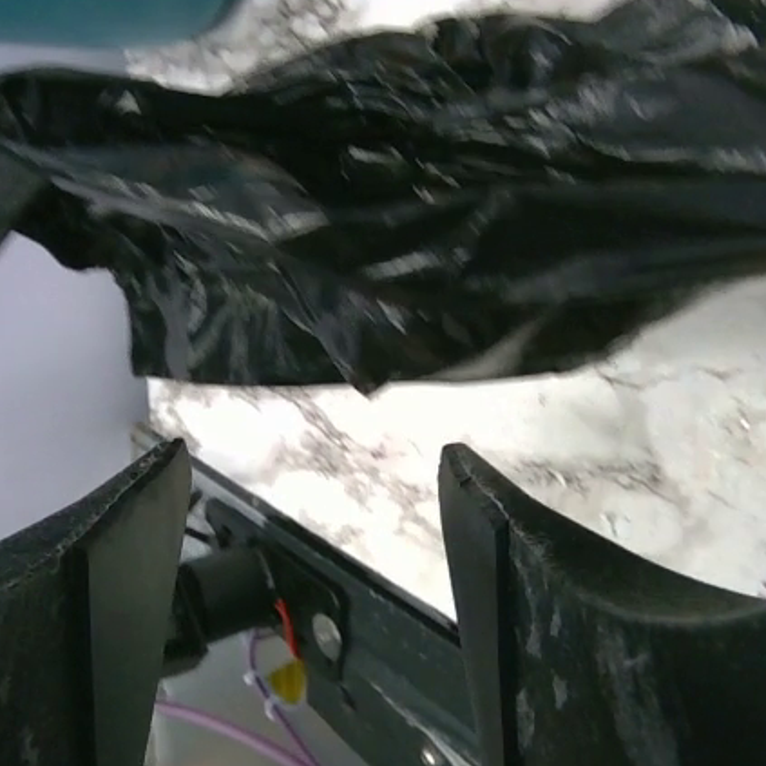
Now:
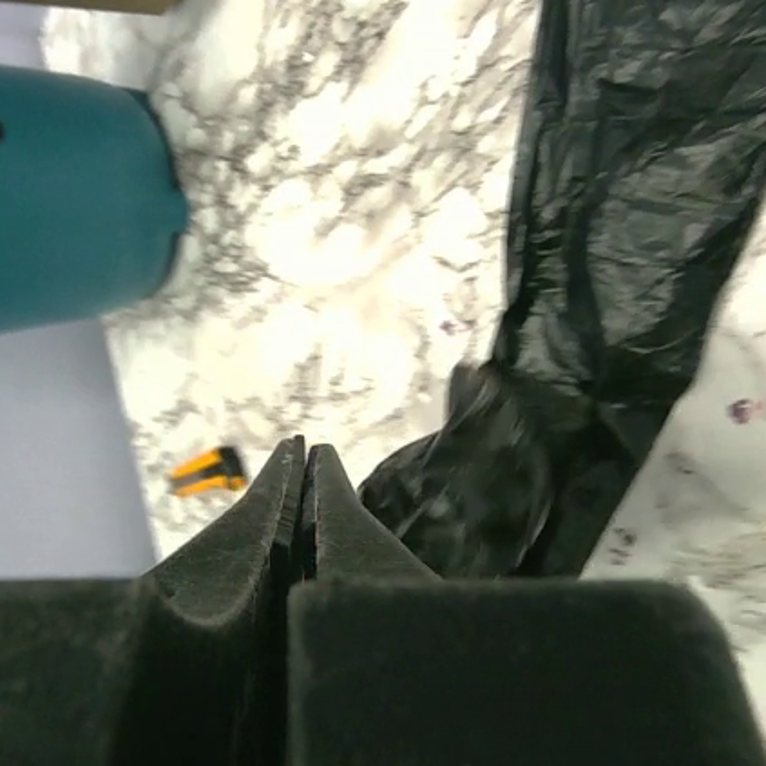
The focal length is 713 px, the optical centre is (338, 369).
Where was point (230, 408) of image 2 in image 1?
hidden
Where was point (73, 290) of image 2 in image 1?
[97, 8]
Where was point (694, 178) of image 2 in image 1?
out of view
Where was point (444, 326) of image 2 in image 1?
hidden
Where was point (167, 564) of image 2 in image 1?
on the gripper
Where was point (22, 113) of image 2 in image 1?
out of view
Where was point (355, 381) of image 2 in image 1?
hidden
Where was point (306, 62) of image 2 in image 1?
out of view
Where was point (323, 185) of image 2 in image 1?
out of view
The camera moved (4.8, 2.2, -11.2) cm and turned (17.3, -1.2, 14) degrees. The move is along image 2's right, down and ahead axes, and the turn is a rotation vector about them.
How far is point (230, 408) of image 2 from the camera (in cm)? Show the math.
In image 1: hidden, so can't triangulate
Estimated depth ~ 59.1 cm
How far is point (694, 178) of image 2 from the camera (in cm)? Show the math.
In image 1: out of view, so can't triangulate
Estimated depth ~ 26.5 cm
